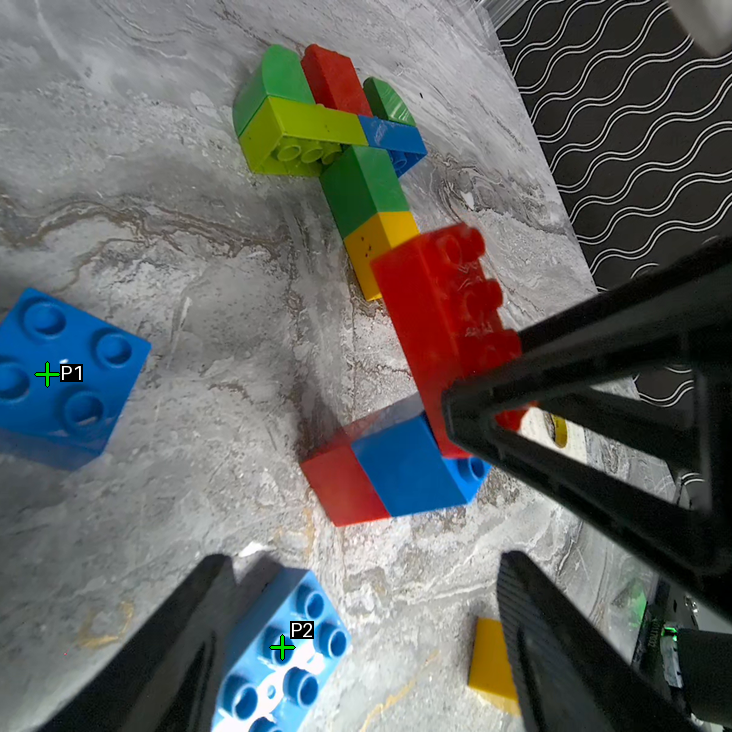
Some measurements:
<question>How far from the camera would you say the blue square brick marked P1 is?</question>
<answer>0.100 m</answer>
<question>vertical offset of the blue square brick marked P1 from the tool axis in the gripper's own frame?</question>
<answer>0.037 m up</answer>
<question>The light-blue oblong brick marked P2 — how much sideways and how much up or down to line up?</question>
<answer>0.029 m to the left; 0.059 m down</answer>
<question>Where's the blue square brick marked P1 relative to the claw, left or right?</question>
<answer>Left</answer>
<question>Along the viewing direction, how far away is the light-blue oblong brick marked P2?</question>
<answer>0.138 m</answer>
